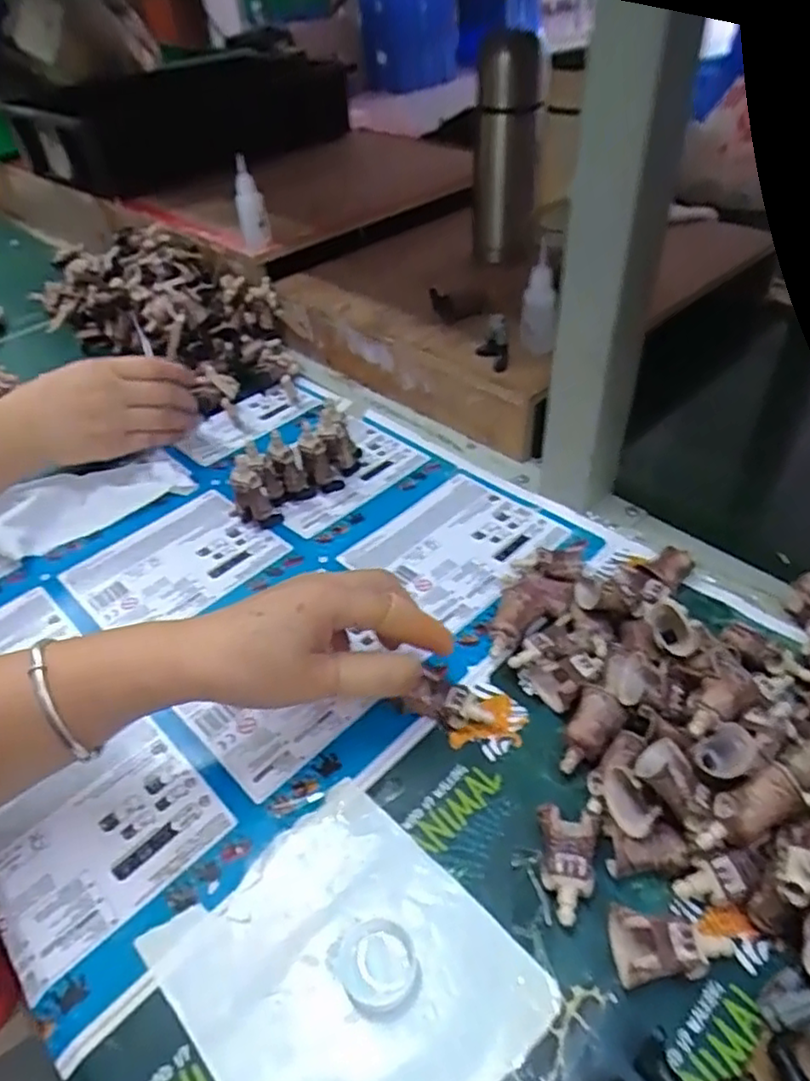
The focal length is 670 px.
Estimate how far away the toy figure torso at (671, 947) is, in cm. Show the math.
Opposite edges: (607, 926), (732, 953)
Physical size ≈ 5.4 cm
Size in pixels = sqrt((732 - 607)^2 + (953 - 926)^2) = 128 px
Distance = focal length * physical size / size in pixels = 670 * 5.4 / 128 = 28.3 cm
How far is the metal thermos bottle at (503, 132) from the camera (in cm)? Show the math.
Opposite edges: (512, 28), (500, 265)
Physical size ≈ 22.9 cm
Size in pixels = sqrt((512 - 500)^2 + (265 - 28)^2) = 237 px
Distance = focal length * physical size / size in pixels = 670 * 22.9 / 237 = 64.7 cm
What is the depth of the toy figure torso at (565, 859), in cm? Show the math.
Opposite edges: (559, 808), (559, 923)
Physical size ≈ 5.3 cm
Size in pixels = 923 - 808 = 115 px
Distance = focal length * physical size / size in pixels = 670 * 5.3 / 115 = 30.9 cm
